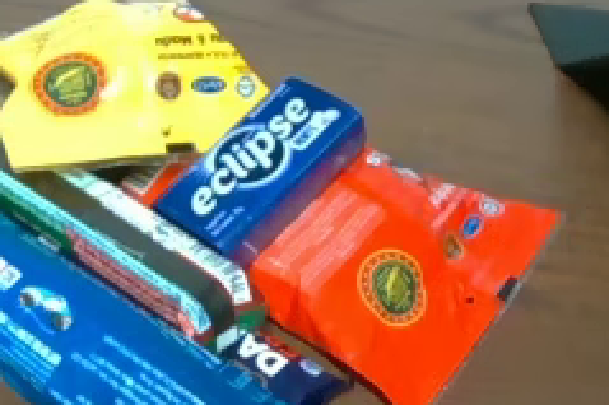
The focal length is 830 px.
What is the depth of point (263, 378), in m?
0.272
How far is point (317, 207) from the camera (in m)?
0.308
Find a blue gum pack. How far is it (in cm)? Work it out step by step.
Pixel: (273, 161)
Edge pixels: (229, 133), (303, 207)
Size in pixels = sqrt((303 - 229)^2 + (207 - 133)^2) = 105 px
Real size ≈ 3.9 cm
Depth = focal length * real size / size in pixels = 830 * 3.9 / 105 = 30.8 cm
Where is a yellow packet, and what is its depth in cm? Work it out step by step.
Pixel: (138, 85)
Edge pixels: (9, 97), (243, 59)
Size in pixels = sqrt((243 - 9)^2 + (97 - 59)^2) = 237 px
Real size ≈ 9.3 cm
Depth = focal length * real size / size in pixels = 830 * 9.3 / 237 = 32.6 cm
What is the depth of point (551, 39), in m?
0.503
